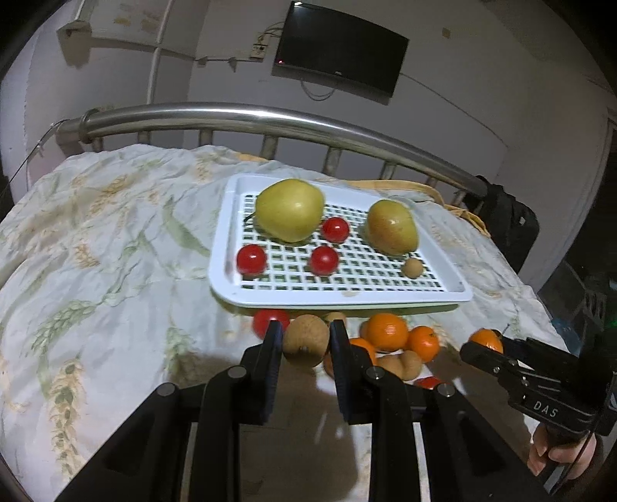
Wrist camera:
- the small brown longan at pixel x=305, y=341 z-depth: 10.5 cm
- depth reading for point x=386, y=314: 19.5 cm
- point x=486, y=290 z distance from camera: 32.7 cm
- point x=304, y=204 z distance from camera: 24.0 cm
